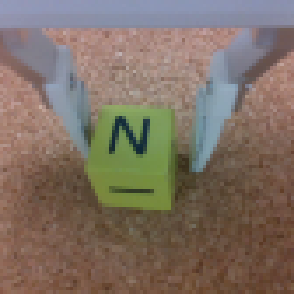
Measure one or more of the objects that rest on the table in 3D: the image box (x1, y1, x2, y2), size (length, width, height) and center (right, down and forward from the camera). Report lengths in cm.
1. yellow-green cube: [88, 105, 175, 210], [3.6, 3.5, 3.4], [-0.4, 0.6, 16.9] cm

